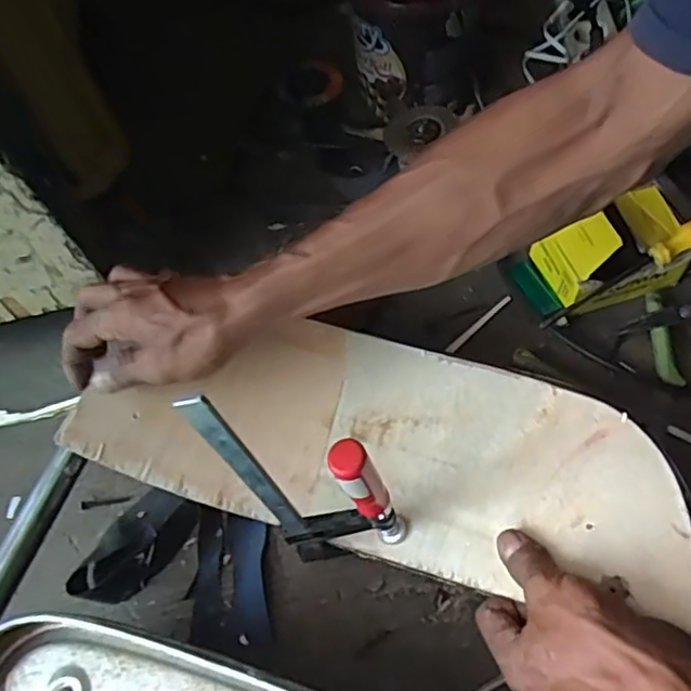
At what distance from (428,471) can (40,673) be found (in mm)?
273

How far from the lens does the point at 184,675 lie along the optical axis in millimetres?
395

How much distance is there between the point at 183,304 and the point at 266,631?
239 mm

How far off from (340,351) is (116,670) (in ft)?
0.83

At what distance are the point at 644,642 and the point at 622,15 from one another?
69.9cm

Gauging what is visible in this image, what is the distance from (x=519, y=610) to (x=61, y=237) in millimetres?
412

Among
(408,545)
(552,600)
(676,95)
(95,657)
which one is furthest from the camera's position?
(408,545)

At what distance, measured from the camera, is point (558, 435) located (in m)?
0.45

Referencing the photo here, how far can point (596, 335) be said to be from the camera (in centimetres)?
58.2

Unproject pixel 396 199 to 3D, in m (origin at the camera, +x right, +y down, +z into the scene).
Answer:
(0.031, -0.088, 0.386)

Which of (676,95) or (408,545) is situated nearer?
(676,95)

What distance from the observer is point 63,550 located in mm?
519

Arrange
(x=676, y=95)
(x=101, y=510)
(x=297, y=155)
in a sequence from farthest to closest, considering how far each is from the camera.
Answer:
(x=297, y=155) > (x=101, y=510) > (x=676, y=95)

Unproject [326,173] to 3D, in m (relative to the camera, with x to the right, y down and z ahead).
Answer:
(-0.020, -0.185, 0.694)

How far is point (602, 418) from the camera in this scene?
440 millimetres

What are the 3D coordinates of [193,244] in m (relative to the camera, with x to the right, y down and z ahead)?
(-0.155, -0.104, 0.670)

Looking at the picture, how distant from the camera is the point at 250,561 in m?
0.50

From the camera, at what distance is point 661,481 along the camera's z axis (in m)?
0.40

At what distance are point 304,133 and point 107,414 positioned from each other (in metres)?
0.40

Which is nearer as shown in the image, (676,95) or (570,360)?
(676,95)

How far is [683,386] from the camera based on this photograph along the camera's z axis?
1.737 feet

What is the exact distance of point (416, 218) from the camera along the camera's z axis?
0.39 metres
